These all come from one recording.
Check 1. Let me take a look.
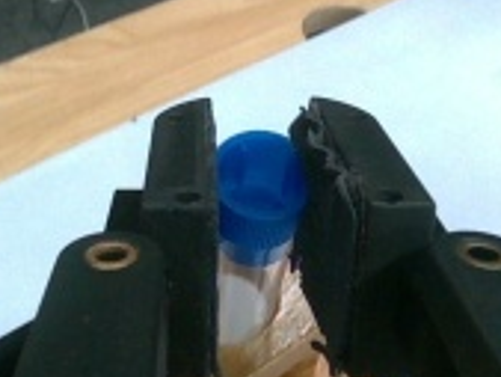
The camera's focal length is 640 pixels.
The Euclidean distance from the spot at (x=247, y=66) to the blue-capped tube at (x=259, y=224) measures 0.267 m.
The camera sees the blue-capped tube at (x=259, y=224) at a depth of 0.094 m.
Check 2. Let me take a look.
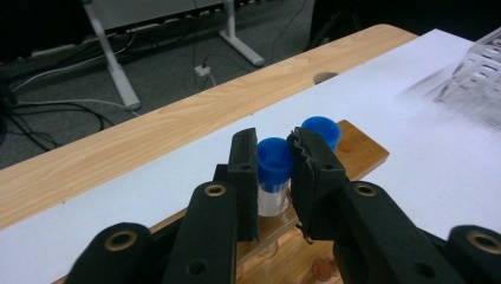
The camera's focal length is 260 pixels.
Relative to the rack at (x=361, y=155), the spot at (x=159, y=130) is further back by 0.162 m.
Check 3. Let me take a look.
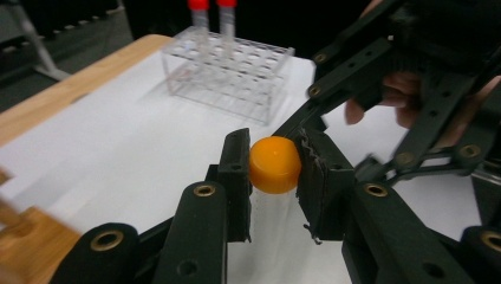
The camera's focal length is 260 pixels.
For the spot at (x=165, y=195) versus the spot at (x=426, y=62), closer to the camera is the spot at (x=426, y=62).
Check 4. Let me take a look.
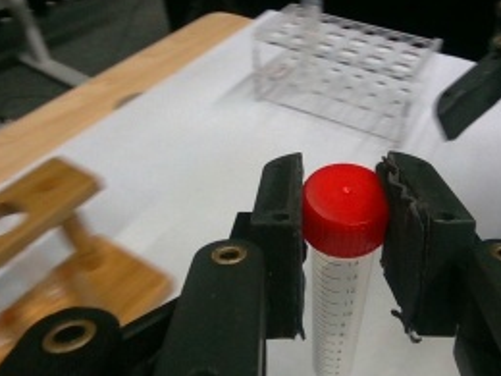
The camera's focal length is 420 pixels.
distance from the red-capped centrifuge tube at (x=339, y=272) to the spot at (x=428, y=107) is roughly 0.365 m
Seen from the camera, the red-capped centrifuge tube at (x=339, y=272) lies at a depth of 0.097 m.
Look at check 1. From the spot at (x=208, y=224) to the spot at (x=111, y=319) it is 0.019 m.
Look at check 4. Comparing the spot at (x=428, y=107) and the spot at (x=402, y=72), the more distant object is the spot at (x=428, y=107).
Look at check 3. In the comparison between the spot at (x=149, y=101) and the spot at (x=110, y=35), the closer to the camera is the spot at (x=149, y=101).
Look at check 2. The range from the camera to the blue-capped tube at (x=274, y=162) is 0.087 m.
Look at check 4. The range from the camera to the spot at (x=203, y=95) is 0.441 m.
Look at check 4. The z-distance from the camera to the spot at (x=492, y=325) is 0.057 m.
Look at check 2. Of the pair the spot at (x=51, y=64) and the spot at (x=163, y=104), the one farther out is the spot at (x=51, y=64).
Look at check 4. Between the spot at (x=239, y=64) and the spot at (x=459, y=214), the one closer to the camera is the spot at (x=459, y=214).
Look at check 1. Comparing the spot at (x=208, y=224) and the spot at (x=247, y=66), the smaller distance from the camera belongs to the spot at (x=208, y=224).
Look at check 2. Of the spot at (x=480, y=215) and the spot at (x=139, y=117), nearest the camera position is the spot at (x=480, y=215).
